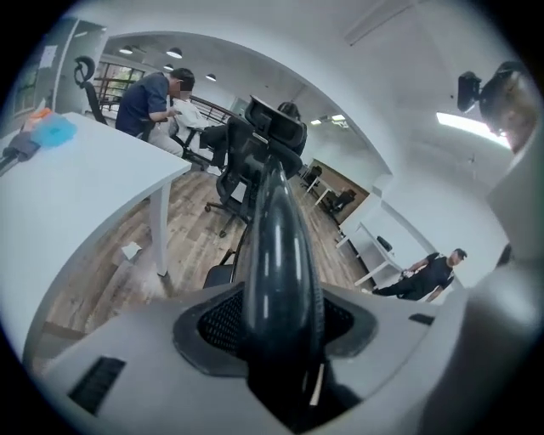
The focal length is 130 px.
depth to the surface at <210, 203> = 132.6 cm
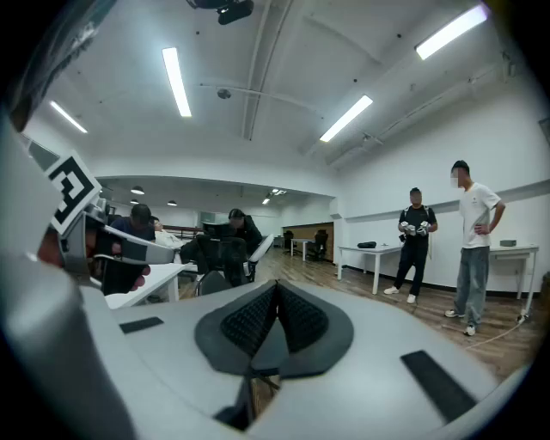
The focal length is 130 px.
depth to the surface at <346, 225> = 378.5 cm
